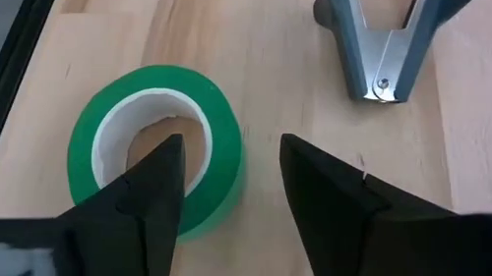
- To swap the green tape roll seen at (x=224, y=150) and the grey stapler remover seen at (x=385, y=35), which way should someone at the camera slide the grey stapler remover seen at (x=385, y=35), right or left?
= left
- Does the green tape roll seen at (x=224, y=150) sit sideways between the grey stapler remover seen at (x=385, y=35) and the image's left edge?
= yes
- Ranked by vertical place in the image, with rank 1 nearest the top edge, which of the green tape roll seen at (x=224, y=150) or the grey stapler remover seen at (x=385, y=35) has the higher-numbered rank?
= the green tape roll
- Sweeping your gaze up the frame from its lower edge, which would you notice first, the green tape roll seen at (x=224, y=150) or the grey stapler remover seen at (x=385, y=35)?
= the green tape roll
